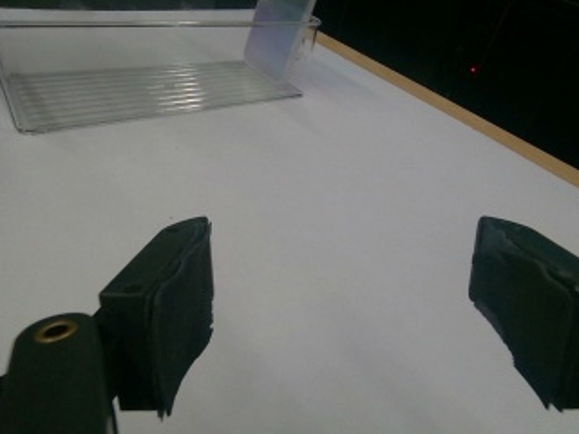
(1) distance camera the tray at (142,85)
Report lengths in centimetres. Number only.
Solution: 35.4
(2) Which one is more in the foreground, pixel (84,198) or the case at (279,35)?
Solution: pixel (84,198)
(3) Say the depth of pixel (196,335). Report lengths in centimetres. Number only.
Solution: 8.7
(4) Which is nearer to us in this shot, pixel (172,37) or pixel (471,118)?
Solution: pixel (172,37)
(5) Is it the case that pixel (476,132) lies farther from the camera than pixel (44,226)? Yes or no?
Solution: Yes
